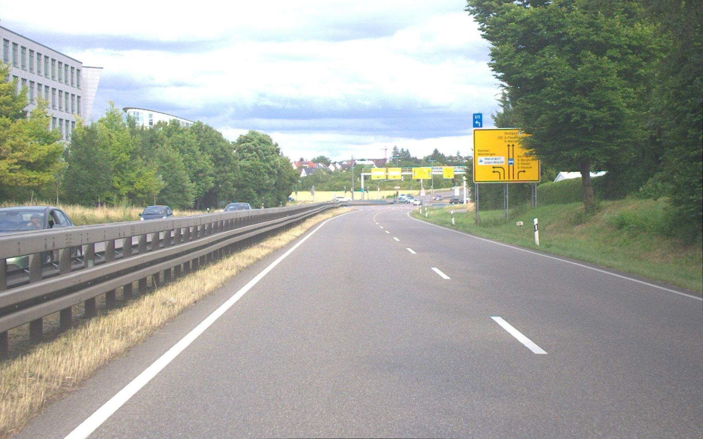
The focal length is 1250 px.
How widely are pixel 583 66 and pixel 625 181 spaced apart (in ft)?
85.6

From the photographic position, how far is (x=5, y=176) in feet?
253

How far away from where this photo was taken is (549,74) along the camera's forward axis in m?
51.5

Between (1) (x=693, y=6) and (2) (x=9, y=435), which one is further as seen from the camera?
(1) (x=693, y=6)

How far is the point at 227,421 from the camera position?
338 inches

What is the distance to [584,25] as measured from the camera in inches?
1979

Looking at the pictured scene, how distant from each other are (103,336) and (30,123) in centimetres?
6763

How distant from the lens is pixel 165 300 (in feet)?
56.1

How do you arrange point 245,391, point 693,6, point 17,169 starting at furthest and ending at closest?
point 17,169 > point 693,6 > point 245,391

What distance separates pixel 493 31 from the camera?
56265 millimetres

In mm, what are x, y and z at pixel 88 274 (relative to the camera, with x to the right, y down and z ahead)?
(-2861, 653, 13790)

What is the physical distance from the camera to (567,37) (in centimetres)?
5204

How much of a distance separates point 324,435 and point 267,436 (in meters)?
0.37

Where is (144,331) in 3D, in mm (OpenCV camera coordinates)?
(-2180, 1238, 13359)

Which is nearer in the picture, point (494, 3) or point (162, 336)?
point (162, 336)

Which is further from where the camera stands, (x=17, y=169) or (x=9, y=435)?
(x=17, y=169)

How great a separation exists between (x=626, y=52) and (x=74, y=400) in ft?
143

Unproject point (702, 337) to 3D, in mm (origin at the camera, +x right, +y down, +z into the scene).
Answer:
(3961, 1365, 14058)

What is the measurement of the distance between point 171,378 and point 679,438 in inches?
175

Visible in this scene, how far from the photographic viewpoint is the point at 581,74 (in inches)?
1995

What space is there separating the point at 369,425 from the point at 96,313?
758 cm

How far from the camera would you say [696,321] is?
16.1 m

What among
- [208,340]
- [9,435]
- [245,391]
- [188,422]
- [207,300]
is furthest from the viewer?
[207,300]
